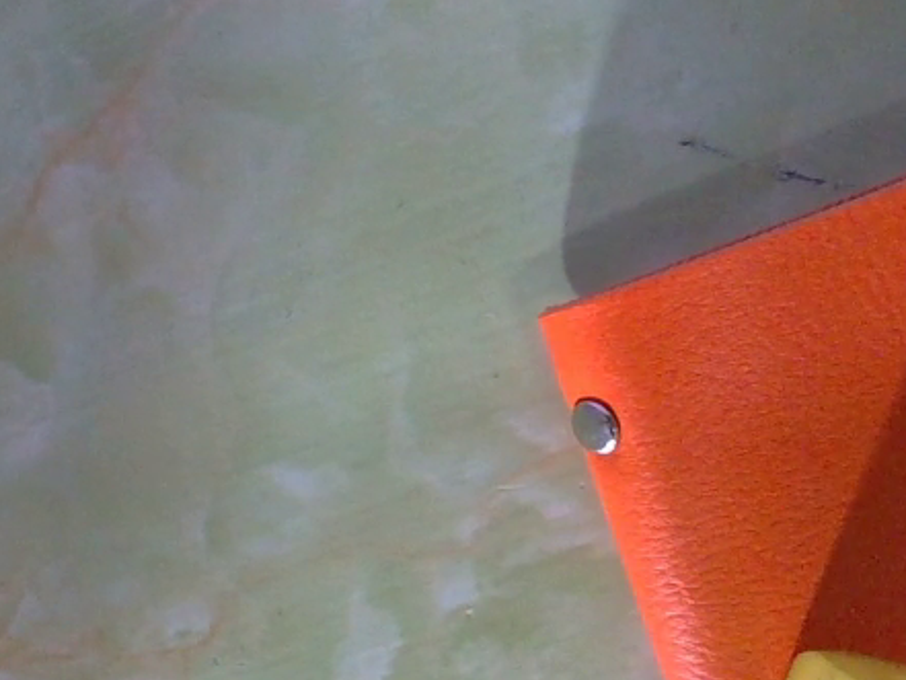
is the card holder at (x=787, y=514) left of the jaws
(yes/no)
=> no
Self-check: in my camera frame, up or down to aim at the card holder at (x=787, y=514)?
=> Camera frame says up.
Estimate depth: the card holder at (x=787, y=514).
=> Estimated at 0.087 meters.
